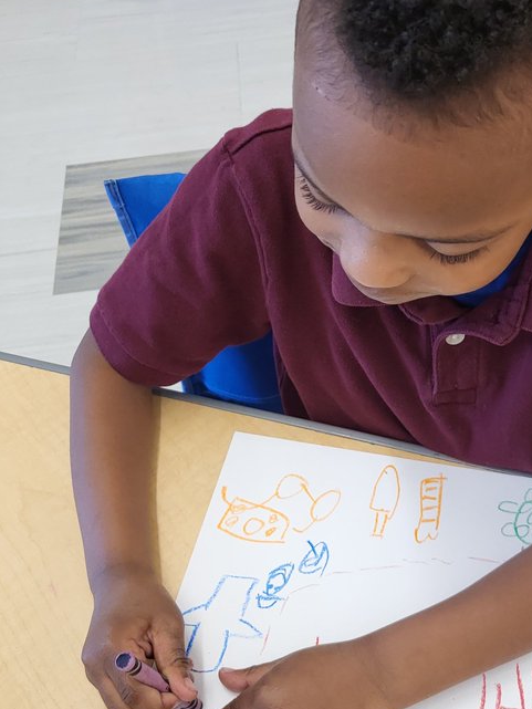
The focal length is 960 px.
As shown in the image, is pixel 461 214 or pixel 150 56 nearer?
pixel 461 214

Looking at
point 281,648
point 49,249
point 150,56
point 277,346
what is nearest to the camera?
point 281,648

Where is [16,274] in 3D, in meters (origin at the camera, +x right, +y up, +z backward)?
(-0.42, 0.13, -1.67)

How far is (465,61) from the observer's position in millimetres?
388

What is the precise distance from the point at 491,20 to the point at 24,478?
1.55 feet

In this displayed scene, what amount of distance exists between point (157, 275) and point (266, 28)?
1468 mm

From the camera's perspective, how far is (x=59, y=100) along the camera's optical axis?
1969 millimetres

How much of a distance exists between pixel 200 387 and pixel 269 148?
0.35 meters

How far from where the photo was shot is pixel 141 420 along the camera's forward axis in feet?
2.31

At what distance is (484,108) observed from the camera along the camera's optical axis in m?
0.40

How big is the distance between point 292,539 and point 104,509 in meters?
0.13

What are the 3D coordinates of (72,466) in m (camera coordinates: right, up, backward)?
(-0.13, -0.08, -0.68)

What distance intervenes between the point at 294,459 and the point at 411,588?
126mm

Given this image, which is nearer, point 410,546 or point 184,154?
point 410,546

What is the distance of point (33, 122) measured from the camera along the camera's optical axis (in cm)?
194

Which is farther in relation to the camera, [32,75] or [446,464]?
[32,75]

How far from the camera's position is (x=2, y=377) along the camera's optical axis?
2.48 feet

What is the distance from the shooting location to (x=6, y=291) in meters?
1.65

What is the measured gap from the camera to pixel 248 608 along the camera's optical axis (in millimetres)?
617

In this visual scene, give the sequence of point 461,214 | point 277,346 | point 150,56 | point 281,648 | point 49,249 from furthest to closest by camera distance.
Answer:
point 150,56, point 49,249, point 277,346, point 281,648, point 461,214

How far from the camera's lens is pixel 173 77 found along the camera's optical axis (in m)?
1.95

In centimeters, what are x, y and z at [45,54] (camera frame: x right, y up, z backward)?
(-46, 63, -207)

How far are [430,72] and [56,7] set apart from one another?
1.97m
